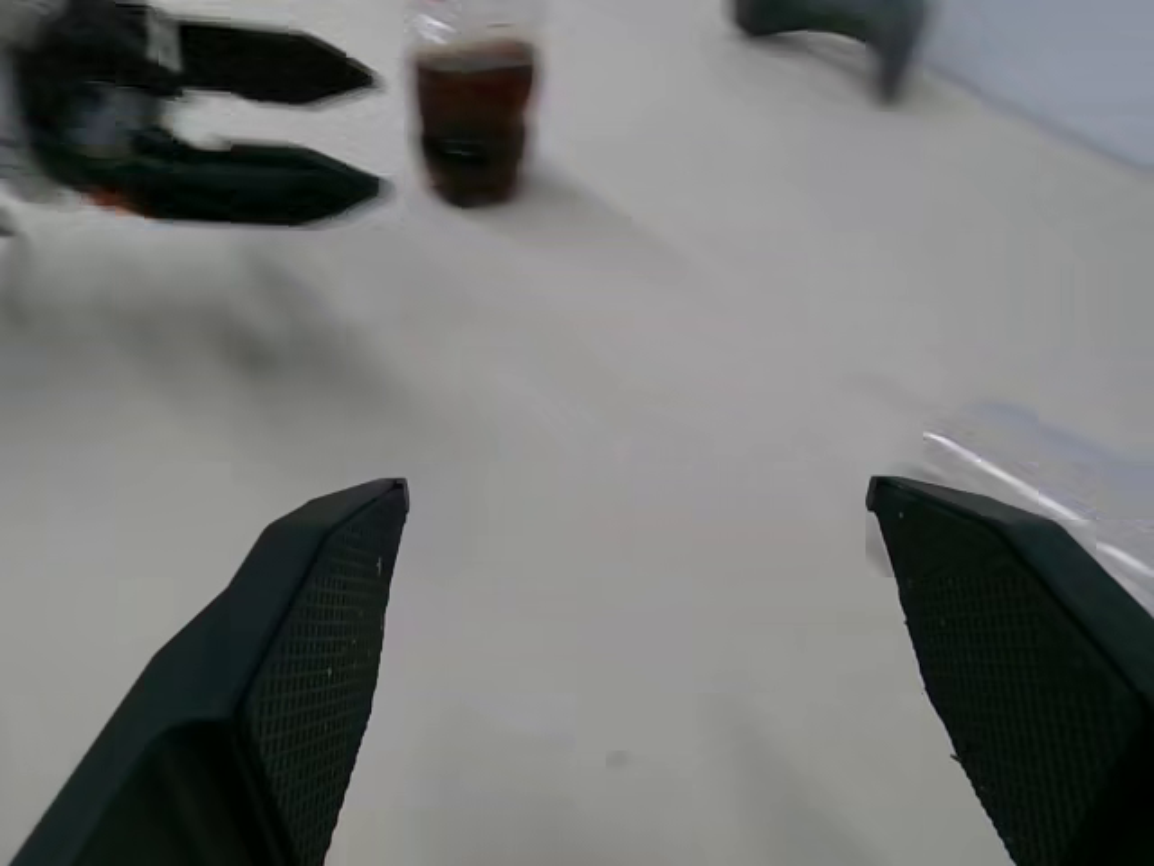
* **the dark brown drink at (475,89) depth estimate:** 34.5 centimeters
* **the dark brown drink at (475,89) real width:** 5.3 centimeters
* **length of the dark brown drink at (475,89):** 7.5 centimeters
